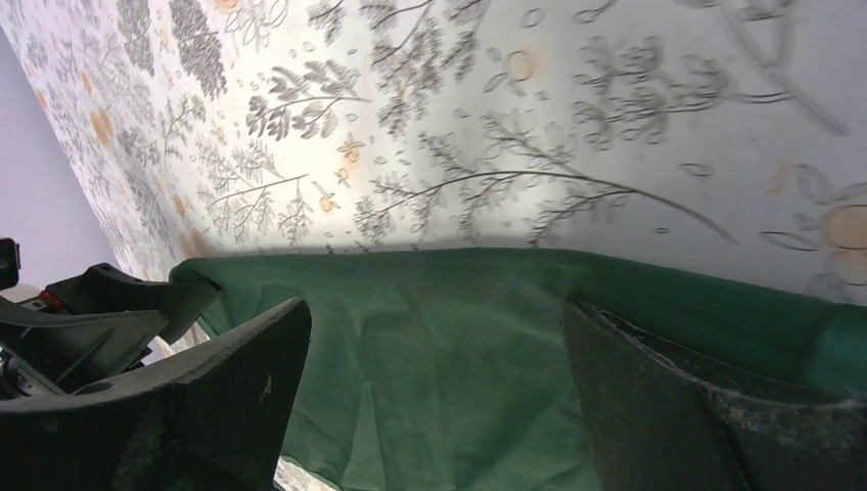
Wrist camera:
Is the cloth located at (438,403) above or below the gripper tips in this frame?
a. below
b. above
a
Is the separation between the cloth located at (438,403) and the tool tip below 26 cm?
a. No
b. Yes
b
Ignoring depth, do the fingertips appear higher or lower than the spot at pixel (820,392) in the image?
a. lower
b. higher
b
